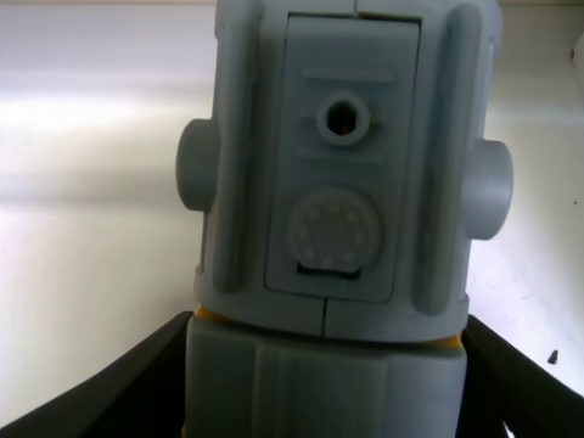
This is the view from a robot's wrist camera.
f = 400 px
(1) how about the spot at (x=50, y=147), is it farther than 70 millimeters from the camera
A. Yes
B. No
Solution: A
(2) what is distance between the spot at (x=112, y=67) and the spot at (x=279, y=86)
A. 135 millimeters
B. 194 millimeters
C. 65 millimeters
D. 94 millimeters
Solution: A
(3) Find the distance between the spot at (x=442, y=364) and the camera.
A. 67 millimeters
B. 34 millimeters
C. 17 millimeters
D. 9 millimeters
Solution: A
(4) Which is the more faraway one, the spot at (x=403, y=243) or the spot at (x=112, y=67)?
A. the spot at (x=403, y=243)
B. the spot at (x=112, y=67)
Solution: B
